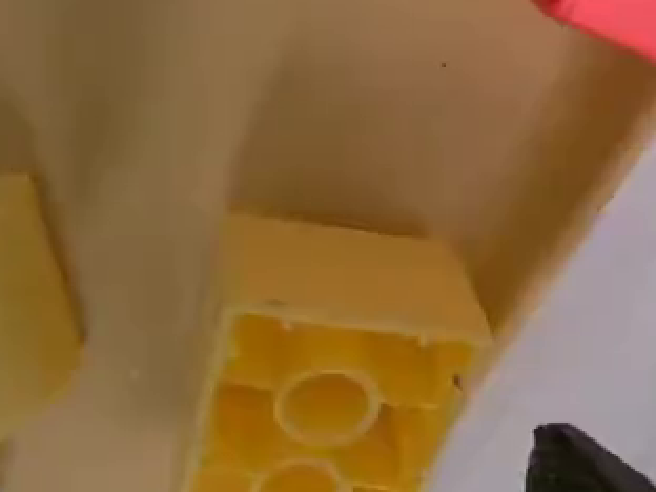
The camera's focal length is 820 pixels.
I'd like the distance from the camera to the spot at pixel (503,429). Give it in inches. 5.8 in.
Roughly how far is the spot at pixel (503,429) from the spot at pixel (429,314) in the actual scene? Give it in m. 0.058 m.
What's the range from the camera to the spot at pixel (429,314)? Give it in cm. 9.8 cm.
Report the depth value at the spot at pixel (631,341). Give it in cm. 13.8 cm.
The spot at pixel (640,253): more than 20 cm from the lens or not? No.
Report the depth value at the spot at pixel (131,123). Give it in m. 0.105 m.
